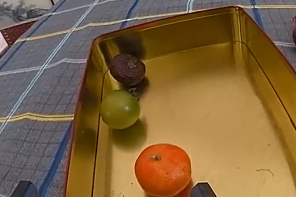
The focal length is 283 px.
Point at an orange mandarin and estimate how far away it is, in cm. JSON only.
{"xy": [162, 170], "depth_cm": 18.4}
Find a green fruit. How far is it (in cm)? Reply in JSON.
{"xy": [119, 109], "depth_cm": 24.6}
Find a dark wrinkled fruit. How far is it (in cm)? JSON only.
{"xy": [127, 69], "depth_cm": 29.5}
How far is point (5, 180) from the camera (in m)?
0.264
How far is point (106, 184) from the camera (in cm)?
22.6
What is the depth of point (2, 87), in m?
0.418
